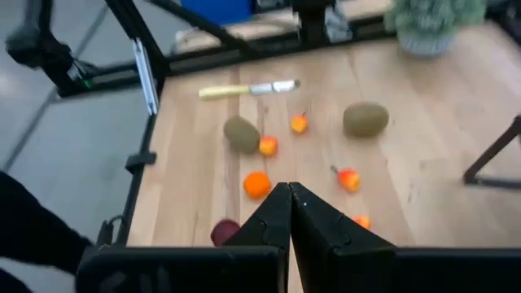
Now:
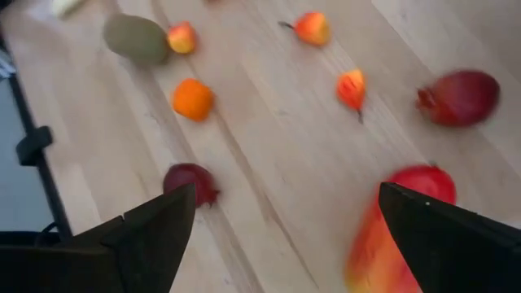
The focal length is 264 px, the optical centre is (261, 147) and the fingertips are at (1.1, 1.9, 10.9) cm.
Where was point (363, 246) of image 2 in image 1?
out of view
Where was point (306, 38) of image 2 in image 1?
[343, 183]
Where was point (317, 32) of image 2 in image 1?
[351, 183]
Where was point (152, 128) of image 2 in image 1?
[221, 187]
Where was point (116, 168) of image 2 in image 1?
[184, 201]
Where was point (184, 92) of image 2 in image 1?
[254, 178]
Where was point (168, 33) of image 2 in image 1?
[261, 139]
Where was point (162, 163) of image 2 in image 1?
[216, 213]
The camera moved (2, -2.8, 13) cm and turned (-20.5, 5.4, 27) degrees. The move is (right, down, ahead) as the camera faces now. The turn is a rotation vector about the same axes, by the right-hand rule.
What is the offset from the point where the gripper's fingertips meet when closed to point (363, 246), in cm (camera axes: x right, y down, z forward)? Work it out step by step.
In image 1: out of view, so can't triangulate
Depth by eye ≈ 18.9 cm
Right of the camera = (x − centre x) × depth ÷ focal length = (363 − 261) × 18.9 ÷ 264 = 7.3 cm
Down from the camera = (y − centre y) × depth ÷ focal length = (246 − 147) × 18.9 ÷ 264 = 7.1 cm
From the fingertips = (right, down, depth) − fingertips = (7.3, 7.1, 18.9) − (1.1, 1.9, 10.9) = (6.2, 5.2, 8.0) cm
Between the fingers? no
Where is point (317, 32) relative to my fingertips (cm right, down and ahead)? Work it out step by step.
In image 1: (351, 183)
Lens distortion: small, but there's too little parallax to triangulate reliably
Depth by eye ≈ 24.4 cm
Right of the camera ≈ 5.2 cm
Down from the camera ≈ -10.8 cm
From the fingertips = (right, down, depth) − fingertips = (5.2, -10.8, 24.4) − (1.1, 1.9, 10.9) = (4.1, -12.7, 13.5) cm
Between the fingers? no
